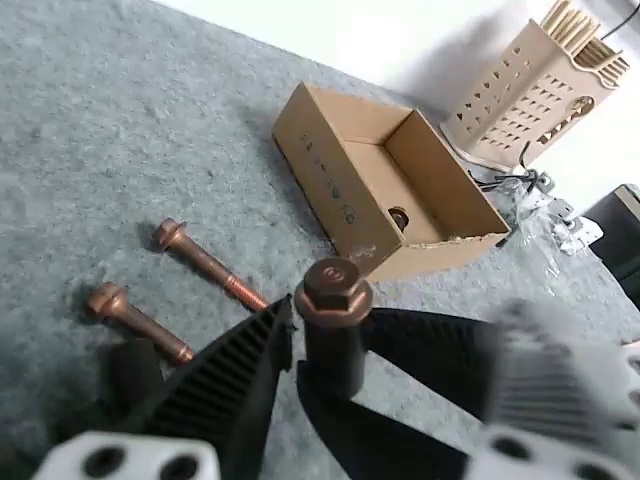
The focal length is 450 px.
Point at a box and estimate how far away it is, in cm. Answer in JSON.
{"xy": [330, 191], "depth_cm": 31.8}
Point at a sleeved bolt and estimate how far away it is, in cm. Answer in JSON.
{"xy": [334, 301], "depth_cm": 10.9}
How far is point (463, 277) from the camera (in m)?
0.390
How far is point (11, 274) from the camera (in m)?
0.191
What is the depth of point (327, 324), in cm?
11.0
